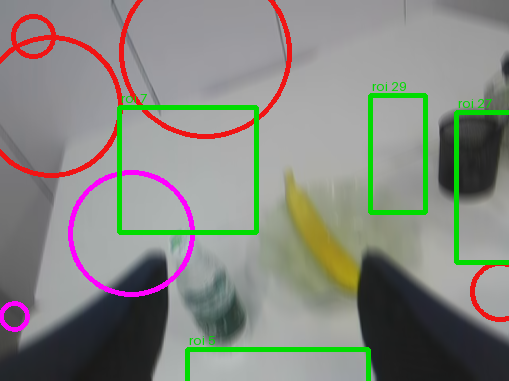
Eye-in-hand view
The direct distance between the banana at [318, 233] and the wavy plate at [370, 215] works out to 85 millimeters.
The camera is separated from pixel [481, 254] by 512 millimeters.
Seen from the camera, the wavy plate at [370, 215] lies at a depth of 579 millimeters.
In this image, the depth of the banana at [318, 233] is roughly 559 millimeters.
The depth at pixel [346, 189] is 603 millimeters.
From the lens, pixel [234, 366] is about 474 millimeters away.
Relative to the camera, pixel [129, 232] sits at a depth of 726 millimeters.
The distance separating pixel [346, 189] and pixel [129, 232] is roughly 401 millimeters.
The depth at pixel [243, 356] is 481 millimeters.
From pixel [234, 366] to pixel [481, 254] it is 344 millimeters.
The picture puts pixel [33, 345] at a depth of 74 millimeters.
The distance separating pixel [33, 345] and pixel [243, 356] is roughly 448 millimeters.
